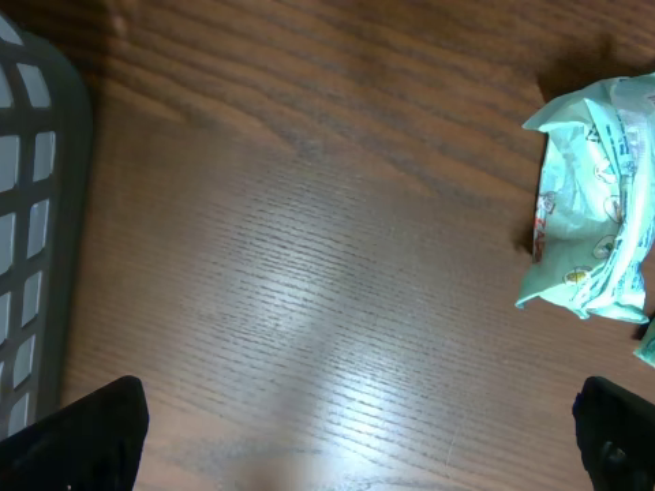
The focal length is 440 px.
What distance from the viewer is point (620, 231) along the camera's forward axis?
18.4 centimetres

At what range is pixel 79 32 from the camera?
0.232m

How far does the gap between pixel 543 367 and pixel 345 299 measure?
12.4 centimetres

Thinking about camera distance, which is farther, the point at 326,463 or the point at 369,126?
the point at 326,463

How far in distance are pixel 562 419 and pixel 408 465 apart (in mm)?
102

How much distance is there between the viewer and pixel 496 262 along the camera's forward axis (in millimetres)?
238

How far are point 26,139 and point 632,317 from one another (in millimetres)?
290

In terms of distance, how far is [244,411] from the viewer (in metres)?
0.289

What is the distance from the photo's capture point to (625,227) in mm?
182

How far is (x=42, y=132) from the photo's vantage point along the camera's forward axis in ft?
0.630

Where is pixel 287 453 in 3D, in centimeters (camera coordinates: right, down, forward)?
(-2.6, 13.8, 29.4)

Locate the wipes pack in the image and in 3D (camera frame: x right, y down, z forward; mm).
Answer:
(607,192), at (122, -23, 184)

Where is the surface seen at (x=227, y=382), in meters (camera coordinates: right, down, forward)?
(-0.063, 0.087, 0.284)

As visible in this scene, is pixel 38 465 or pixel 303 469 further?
pixel 303 469

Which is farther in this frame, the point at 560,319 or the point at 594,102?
the point at 560,319

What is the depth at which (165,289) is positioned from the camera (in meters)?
0.270

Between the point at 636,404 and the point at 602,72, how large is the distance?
0.618 feet

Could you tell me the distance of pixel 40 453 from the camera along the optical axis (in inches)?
2.85
